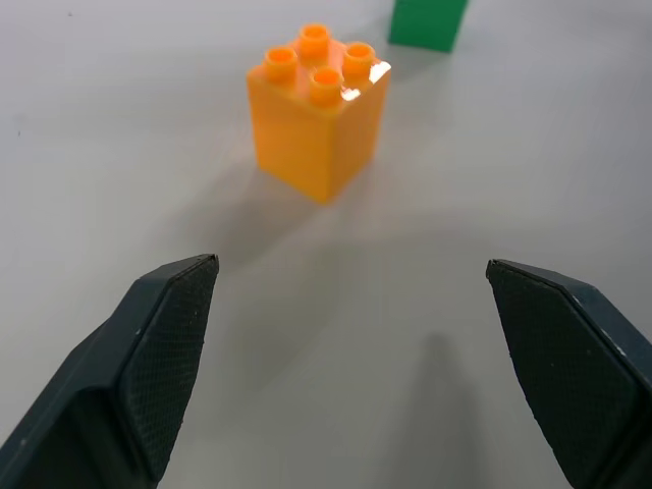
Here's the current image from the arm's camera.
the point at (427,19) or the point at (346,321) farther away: point at (427,19)
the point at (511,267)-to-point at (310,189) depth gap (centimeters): 4.5
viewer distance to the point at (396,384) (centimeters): 10.1
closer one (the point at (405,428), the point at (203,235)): point at (405,428)
